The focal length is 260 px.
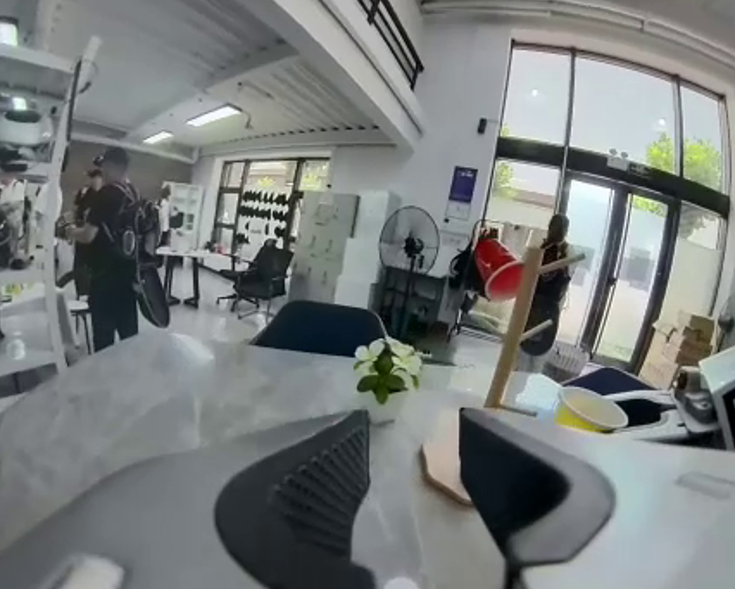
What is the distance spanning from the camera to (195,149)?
203.30 inches

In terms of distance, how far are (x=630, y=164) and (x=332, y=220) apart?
13.597 ft

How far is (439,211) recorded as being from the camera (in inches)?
125.32

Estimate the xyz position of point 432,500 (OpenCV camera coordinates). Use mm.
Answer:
(76, 276, 289)

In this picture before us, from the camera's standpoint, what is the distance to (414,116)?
2829 millimetres

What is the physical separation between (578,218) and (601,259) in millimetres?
638

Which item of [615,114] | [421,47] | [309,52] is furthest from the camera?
[421,47]

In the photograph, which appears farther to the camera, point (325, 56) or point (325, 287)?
point (325, 287)

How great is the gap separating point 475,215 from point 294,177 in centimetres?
340.6

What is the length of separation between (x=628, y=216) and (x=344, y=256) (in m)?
3.861

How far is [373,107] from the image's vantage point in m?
2.308

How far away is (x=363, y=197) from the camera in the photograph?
3.316 meters

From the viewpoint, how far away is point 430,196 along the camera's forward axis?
10.557 ft

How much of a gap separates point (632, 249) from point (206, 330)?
5408mm

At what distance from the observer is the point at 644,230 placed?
217.9 centimetres

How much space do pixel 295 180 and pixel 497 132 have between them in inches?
138.95

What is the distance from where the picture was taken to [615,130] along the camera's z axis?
2.146m

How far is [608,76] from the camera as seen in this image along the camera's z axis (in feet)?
6.651

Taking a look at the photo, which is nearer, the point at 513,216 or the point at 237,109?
the point at 237,109

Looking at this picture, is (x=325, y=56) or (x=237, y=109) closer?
(x=325, y=56)

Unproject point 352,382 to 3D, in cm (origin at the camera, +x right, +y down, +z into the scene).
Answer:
(-3.5, 19.4, 56.5)

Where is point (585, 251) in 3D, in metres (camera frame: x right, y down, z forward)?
(2.836, -0.562, 2.645)

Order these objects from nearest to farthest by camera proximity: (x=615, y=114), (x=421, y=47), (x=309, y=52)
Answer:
(x=309, y=52) < (x=615, y=114) < (x=421, y=47)
